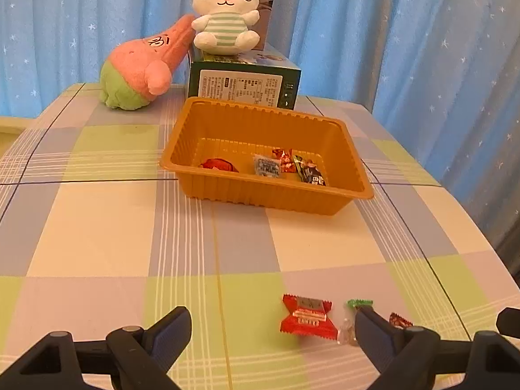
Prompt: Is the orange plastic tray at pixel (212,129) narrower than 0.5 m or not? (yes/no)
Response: Yes.

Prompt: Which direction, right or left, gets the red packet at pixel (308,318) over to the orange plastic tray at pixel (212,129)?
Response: left

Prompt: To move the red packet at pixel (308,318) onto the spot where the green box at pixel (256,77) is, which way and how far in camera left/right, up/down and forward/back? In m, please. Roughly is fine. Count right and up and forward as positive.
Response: [-0.06, 0.36, 0.26]

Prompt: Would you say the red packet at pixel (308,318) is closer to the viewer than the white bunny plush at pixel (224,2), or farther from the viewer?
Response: closer

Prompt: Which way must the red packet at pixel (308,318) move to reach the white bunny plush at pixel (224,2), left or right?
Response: left

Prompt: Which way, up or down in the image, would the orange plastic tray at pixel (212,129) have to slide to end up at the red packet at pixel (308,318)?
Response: down

